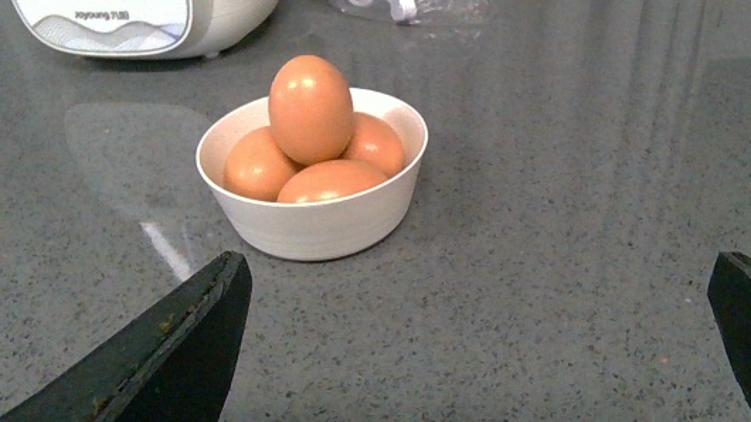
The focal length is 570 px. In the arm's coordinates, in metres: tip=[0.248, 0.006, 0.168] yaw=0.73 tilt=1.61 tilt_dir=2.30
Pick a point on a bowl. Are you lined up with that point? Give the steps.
Bowl: at (312, 221)
Where the gripper would land if lowered vertically: below the picture
Gap right in the picture ≈ -0.059 m
Gap up in the picture ≈ 0.126 m
Picture right, in the arm's axes = (cos(yaw), sin(yaw)) = (cos(0.73), sin(0.73)) = (0.745, 0.667)
Picture up, in the arm's axes = (-sin(yaw), cos(yaw)) = (-0.667, 0.745)
Move = gap right * picture right + gap up * picture up = -0.059 * (0.745, 0.667) + 0.126 * (-0.667, 0.745) = (-0.128, 0.055) m
Target = tip + move = (0.248, 0.006) + (-0.128, 0.055) = (0.120, 0.061) m
Distance to move = sqrt((-0.128)^2 + 0.055^2) = 0.139 m
Lined up (within 0.02 m)? 0.139 >= 0.02, so no
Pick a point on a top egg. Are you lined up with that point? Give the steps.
Top egg: at (312, 111)
Where the gripper would land if lowered vertically: below the picture
Gap right in the picture ≈ -0.062 m
Gap up in the picture ≈ 0.166 m
Picture right, in the arm's axes = (cos(yaw), sin(yaw)) = (cos(0.73), sin(0.73)) = (0.745, 0.667)
Picture up, in the arm's axes = (-sin(yaw), cos(yaw)) = (-0.667, 0.745)
Move = gap right * picture right + gap up * picture up = -0.062 * (0.745, 0.667) + 0.166 * (-0.667, 0.745) = (-0.157, 0.082) m
Target = tip + move = (0.248, 0.006) + (-0.157, 0.082) = (0.091, 0.088) m
Distance to move = sqrt((-0.157)^2 + 0.082^2) = 0.177 m
Lined up (within 0.02 m)? 0.177 >= 0.02, so no
